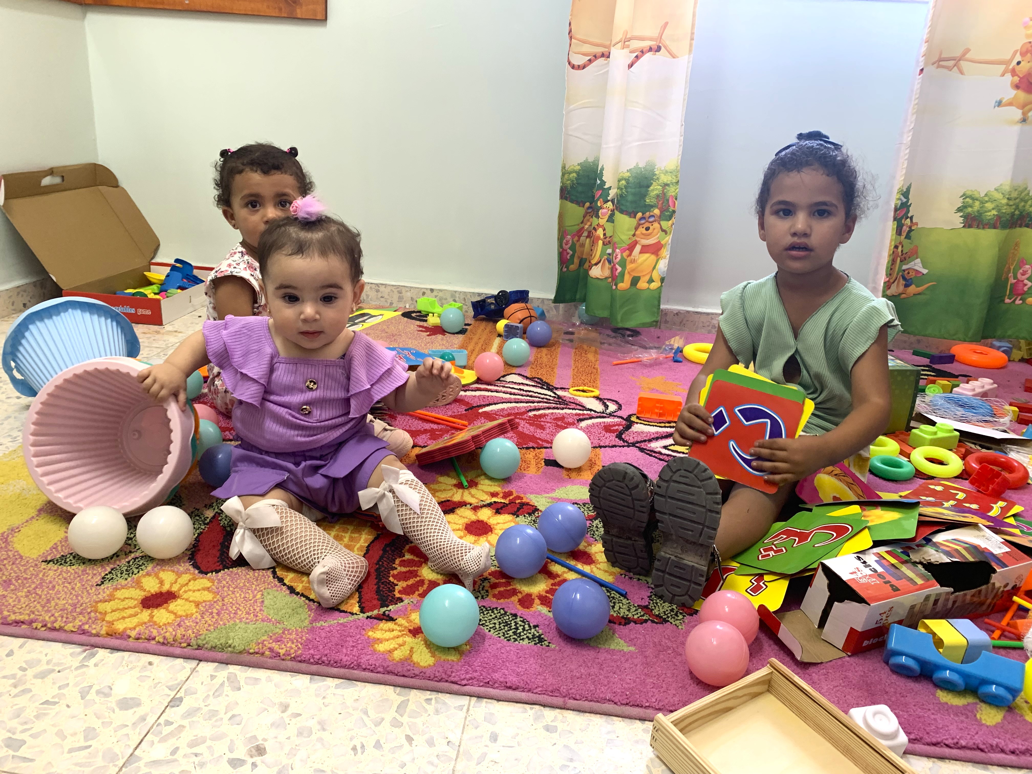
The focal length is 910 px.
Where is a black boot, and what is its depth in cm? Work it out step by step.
Pixel: (684, 528)
Endpoints: (680, 605), (689, 457)
Span in pixels = √((689 - 680)² + (605 - 457)²) = 148 px
Physical span ≈ 17.7 cm
Depth = focal length · physical span / span in pixels = 910 · 17.7 / 148 = 108.8 cm
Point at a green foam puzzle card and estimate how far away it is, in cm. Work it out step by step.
Pixel: (801, 542)
Endpoints: (736, 571), (865, 519)
Span in pixels = √((865 - 736)² + (571 - 519)²) = 139 px
Physical span ≈ 17.9 cm
Depth = focal length · physical span / span in pixels = 910 · 17.9 / 139 = 117.2 cm
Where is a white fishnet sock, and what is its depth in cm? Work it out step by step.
Pixel: (440, 536)
Endpoints: (399, 482), (476, 578)
Span in pixels = √((476 - 399)² + (578 - 482)²) = 123 px
Physical span ≈ 15.7 cm
Depth = focal length · physical span / span in pixels = 910 · 15.7 / 123 = 116.2 cm
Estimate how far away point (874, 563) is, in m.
1.09
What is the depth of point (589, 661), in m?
1.04
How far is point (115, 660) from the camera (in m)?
1.02
